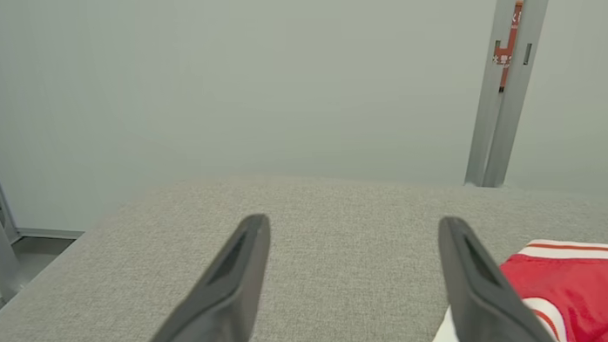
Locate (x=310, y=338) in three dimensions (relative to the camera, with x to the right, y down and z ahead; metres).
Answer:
(0.005, 0.109, 0.270)

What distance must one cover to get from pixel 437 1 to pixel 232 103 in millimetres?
393

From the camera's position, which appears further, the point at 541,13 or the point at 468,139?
the point at 468,139

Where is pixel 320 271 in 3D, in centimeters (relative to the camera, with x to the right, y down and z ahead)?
(1.4, 8.0, 33.1)

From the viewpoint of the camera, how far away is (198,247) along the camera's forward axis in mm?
375

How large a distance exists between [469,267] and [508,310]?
0.013m

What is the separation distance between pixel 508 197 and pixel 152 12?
64.0 cm

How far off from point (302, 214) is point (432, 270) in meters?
0.144

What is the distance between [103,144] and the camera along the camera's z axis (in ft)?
2.840

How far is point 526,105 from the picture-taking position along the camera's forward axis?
0.732 meters

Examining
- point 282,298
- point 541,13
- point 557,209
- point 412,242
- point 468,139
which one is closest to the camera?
point 282,298

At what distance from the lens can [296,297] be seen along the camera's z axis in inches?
12.01

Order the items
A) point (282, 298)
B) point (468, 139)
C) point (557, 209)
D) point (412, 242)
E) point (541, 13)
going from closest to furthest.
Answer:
1. point (282, 298)
2. point (412, 242)
3. point (557, 209)
4. point (541, 13)
5. point (468, 139)

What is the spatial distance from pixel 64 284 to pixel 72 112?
0.591 metres

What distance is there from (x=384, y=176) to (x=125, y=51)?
517 millimetres

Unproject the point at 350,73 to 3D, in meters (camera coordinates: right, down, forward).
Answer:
(0.084, -0.168, 0.753)

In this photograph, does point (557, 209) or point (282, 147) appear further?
point (282, 147)

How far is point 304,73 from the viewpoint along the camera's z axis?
0.764 metres

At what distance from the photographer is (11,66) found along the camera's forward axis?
82.7 centimetres

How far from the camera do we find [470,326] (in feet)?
0.253

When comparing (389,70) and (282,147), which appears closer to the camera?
(389,70)

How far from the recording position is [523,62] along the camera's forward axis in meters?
0.708

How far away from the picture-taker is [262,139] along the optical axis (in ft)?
2.689
